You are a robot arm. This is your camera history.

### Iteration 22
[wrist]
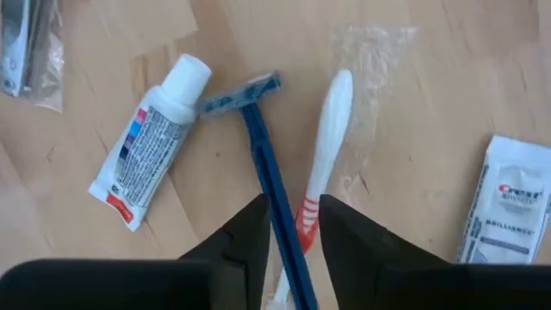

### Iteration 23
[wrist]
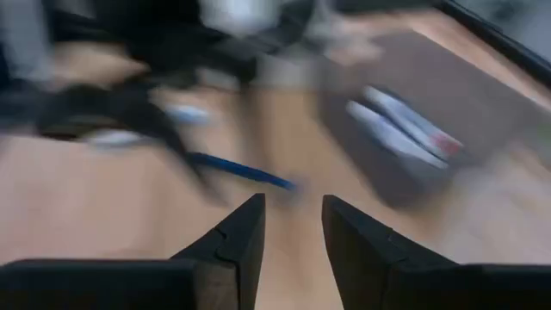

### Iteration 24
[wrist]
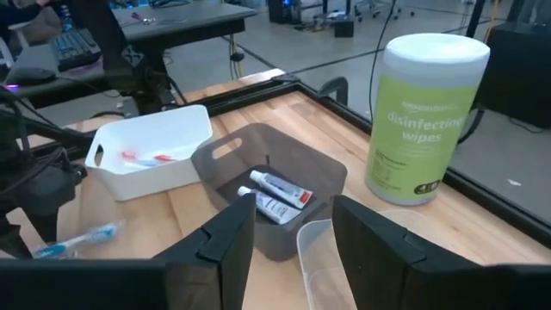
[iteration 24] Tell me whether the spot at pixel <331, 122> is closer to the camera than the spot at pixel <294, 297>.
no
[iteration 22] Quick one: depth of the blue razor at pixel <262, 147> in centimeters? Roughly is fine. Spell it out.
thirteen centimetres
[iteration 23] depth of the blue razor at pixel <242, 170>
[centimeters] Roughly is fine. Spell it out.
twenty-nine centimetres
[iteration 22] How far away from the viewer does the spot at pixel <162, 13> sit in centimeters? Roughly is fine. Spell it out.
thirteen centimetres
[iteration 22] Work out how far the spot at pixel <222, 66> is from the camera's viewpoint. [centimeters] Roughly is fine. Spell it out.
fourteen centimetres
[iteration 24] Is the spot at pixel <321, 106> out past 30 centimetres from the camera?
yes
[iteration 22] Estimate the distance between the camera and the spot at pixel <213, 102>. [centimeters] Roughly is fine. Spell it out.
fourteen centimetres
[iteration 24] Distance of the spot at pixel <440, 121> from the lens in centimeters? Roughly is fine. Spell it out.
thirty-two centimetres
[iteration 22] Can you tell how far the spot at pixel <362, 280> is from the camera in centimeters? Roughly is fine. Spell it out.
seven centimetres
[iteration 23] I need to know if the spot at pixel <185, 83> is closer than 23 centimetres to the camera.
yes
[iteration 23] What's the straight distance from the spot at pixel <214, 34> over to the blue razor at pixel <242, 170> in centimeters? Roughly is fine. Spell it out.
fifteen centimetres
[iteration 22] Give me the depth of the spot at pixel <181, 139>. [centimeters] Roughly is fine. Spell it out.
fourteen centimetres
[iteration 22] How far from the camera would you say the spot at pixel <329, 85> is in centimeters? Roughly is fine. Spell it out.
thirteen centimetres
